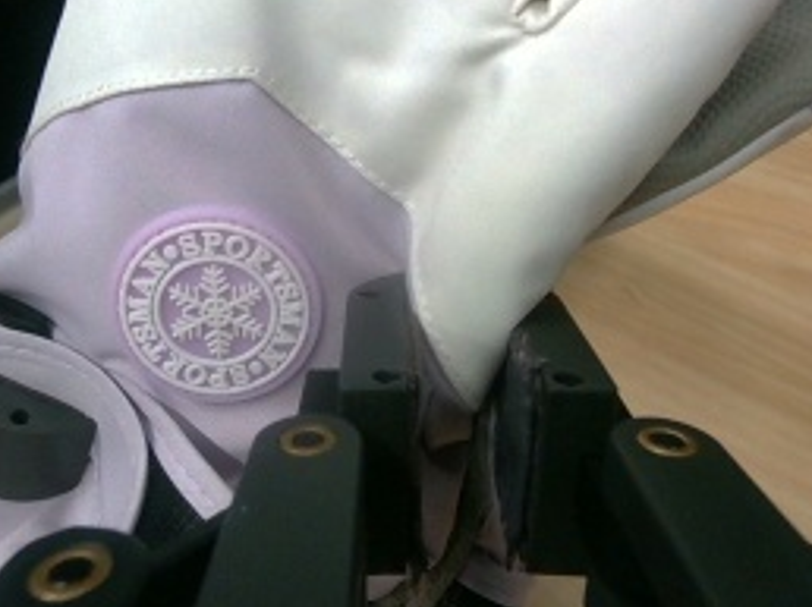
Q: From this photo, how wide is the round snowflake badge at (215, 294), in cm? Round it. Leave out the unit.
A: 3
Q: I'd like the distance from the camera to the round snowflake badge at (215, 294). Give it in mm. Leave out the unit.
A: 96
